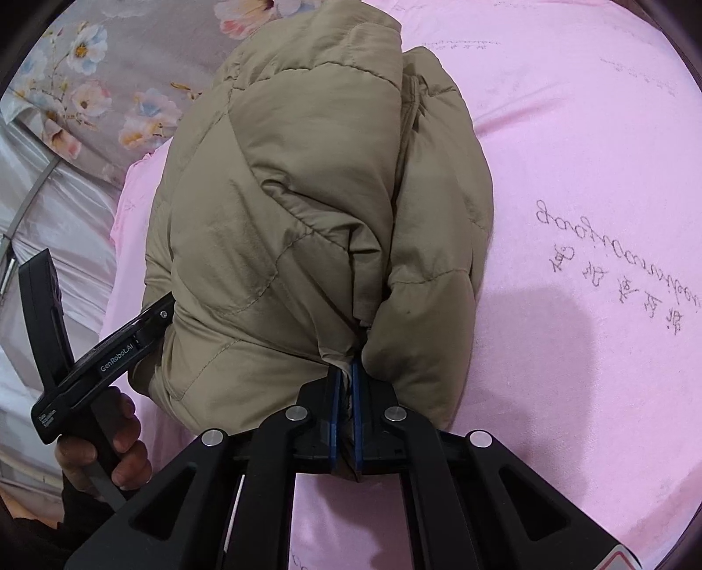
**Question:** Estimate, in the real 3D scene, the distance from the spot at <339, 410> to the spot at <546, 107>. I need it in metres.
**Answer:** The distance is about 0.212m.

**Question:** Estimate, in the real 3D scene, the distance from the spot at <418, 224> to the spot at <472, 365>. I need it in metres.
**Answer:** The distance is about 0.064m.

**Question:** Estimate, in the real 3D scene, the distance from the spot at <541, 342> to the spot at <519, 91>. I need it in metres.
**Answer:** The distance is about 0.176m.

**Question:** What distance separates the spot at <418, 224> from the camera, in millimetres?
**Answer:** Roughly 93mm from the viewpoint.

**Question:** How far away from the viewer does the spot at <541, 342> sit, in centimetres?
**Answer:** I'd estimate 9.6cm.

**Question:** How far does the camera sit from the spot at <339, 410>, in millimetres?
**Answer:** Its depth is about 83mm.

